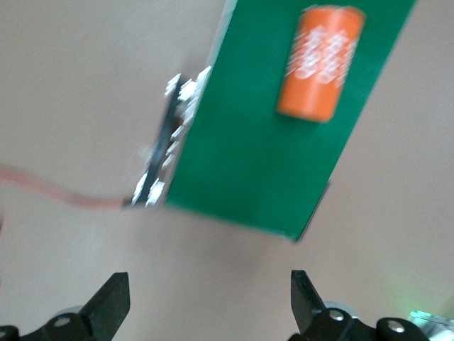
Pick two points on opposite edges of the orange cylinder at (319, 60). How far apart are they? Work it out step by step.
Actual size ≈ 5.0 cm
Endpoints: (291, 52), (347, 69)
Size in pixels = √((347 − 291)² + (69 − 52)²) = 59 px
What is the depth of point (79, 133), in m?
0.298
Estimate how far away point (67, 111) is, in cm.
29.0
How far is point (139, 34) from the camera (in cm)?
27.6
